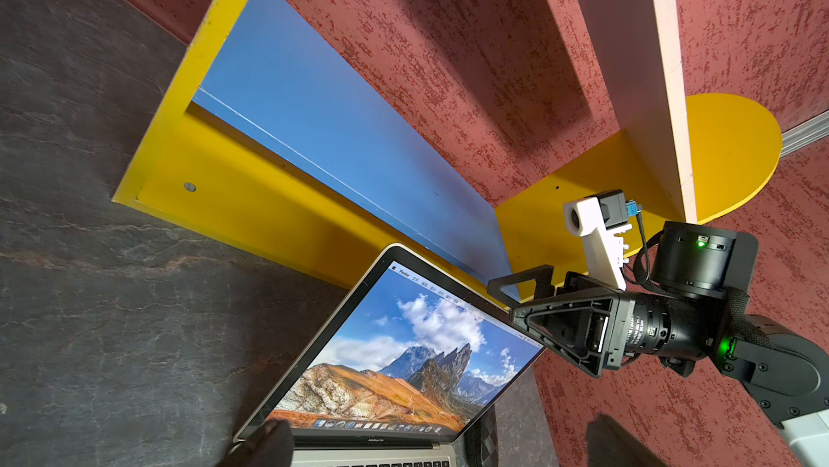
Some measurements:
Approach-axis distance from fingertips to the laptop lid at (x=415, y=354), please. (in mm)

162

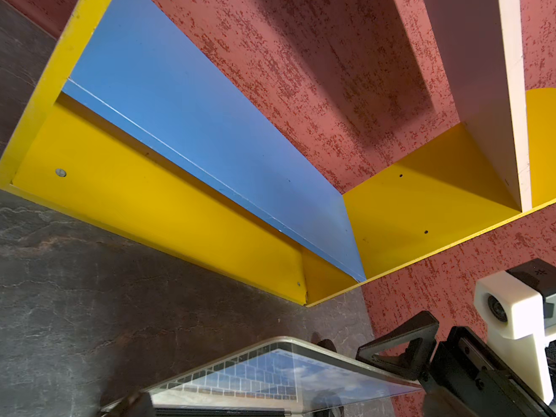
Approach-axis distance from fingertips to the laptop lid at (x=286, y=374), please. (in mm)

88

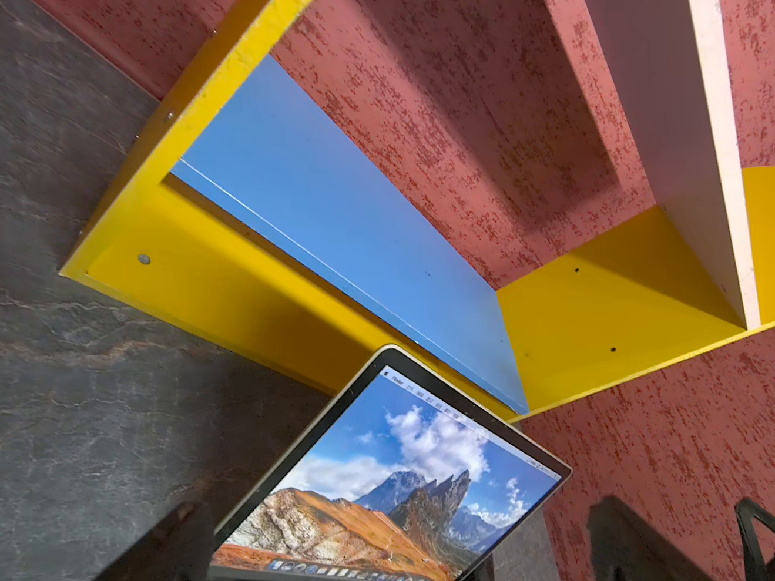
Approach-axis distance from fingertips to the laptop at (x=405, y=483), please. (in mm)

146

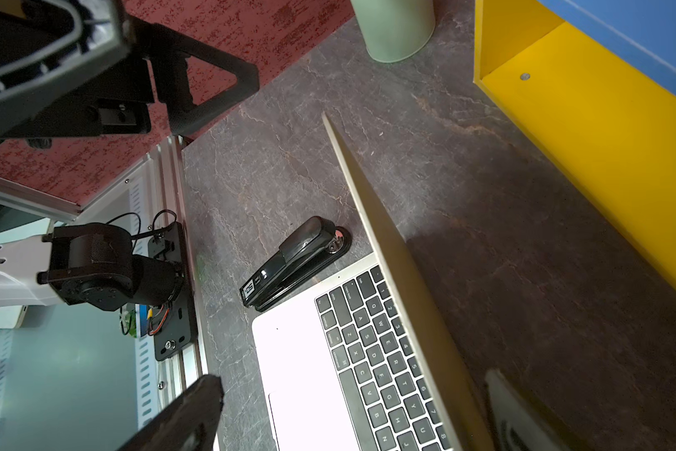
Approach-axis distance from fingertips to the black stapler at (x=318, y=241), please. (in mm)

210

